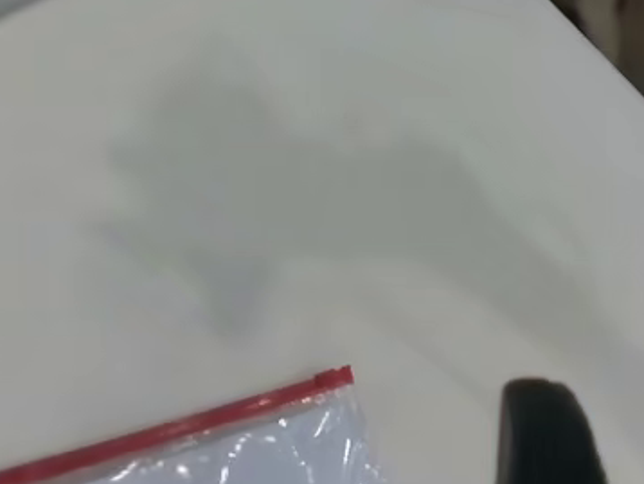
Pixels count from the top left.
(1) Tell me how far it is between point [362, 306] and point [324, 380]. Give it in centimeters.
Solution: 5.8
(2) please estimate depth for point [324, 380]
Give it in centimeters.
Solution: 60.2
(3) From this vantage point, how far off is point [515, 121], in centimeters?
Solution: 79.2
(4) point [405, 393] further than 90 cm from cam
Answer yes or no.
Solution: No
